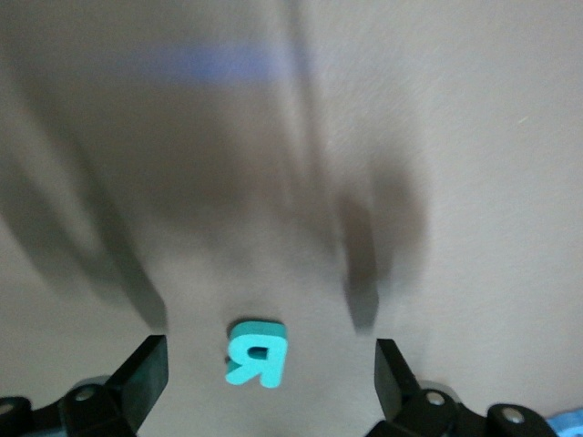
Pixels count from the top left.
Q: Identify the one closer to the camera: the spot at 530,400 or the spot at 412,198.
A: the spot at 412,198
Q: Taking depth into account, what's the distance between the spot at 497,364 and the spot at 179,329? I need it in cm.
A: 15 cm
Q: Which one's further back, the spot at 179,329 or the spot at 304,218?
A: the spot at 179,329
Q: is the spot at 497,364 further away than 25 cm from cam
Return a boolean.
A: false
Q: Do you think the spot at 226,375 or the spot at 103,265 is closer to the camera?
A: the spot at 103,265
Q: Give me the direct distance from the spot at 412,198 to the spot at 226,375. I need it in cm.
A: 11 cm
